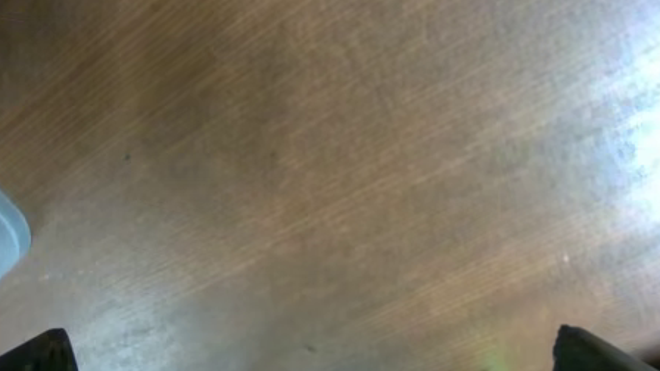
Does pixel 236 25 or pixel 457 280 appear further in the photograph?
pixel 457 280

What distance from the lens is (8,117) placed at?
19.6 cm

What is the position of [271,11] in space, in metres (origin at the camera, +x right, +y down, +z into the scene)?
(-0.021, -0.062, 0.169)

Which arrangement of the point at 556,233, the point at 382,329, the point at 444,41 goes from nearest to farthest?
the point at 444,41 → the point at 556,233 → the point at 382,329

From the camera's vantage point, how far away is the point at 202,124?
0.618 feet

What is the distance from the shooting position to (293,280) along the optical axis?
214 mm

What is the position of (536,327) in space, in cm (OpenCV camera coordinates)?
(8.9, 6.1, 21.1)

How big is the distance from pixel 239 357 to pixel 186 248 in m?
0.065

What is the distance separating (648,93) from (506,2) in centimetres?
5.9

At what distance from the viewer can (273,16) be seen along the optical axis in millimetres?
169

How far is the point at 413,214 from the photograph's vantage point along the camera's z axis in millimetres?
195

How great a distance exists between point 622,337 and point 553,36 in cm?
13.2

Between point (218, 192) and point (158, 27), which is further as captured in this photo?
point (218, 192)

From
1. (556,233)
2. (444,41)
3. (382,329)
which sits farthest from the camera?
(382,329)

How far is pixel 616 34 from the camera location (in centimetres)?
16.1

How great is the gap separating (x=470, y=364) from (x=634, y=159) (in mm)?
111

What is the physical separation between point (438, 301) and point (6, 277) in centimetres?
21.2

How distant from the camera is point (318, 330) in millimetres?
224

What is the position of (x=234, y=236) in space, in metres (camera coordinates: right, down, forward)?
(-0.042, 0.022, 0.208)

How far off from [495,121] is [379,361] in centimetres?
12.3

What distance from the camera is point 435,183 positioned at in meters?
0.189

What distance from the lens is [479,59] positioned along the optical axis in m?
0.169
